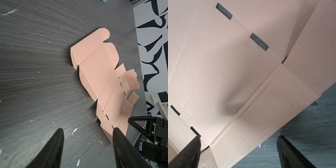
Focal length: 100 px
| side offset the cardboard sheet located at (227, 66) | 1.2 cm left. |
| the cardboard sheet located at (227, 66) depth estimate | 10.5 cm. |
